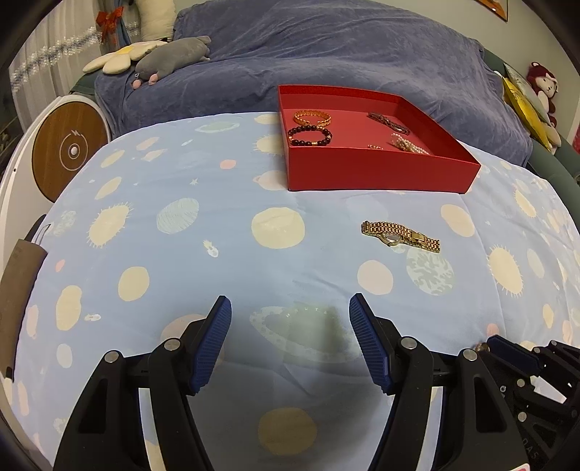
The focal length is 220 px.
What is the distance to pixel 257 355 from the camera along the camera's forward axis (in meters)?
0.13

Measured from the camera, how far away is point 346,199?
8.36 inches

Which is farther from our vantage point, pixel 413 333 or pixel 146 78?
pixel 146 78

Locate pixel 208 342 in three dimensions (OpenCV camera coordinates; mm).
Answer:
(-35, 42, 83)

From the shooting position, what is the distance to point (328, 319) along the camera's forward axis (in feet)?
0.47

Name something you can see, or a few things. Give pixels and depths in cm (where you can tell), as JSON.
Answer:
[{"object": "gold chain bracelet", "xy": [313, 117]}, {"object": "grey plush toy", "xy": [170, 60]}, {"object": "gold link watch", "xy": [401, 236], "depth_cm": 18.2}, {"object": "blue blanket", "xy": [326, 54], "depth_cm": 78.7}, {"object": "red box", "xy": [381, 174], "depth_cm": 20.4}, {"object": "dark bead bracelet", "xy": [310, 137]}]

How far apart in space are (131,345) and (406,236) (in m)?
0.24

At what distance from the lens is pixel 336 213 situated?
0.658ft

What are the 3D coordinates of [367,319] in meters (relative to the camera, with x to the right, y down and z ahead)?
(0.034, 0.034, 0.093)

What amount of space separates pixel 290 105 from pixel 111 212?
33.1 centimetres

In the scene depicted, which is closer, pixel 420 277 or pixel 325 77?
pixel 420 277

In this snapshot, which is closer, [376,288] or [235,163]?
[376,288]

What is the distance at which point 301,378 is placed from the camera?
0.390 ft

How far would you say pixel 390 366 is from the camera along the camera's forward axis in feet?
0.22

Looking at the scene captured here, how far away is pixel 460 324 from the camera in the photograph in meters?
0.13

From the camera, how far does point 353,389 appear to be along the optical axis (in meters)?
0.11

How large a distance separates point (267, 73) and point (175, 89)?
0.38 metres
